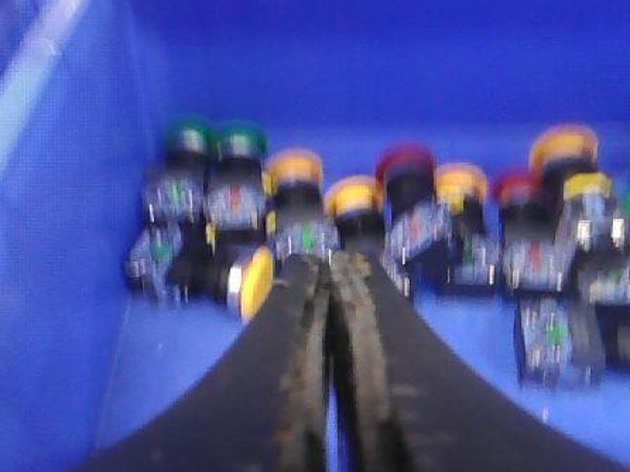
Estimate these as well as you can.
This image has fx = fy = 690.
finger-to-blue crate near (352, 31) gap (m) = 0.323
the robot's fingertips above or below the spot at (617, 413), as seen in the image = above
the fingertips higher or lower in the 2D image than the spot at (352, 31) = lower
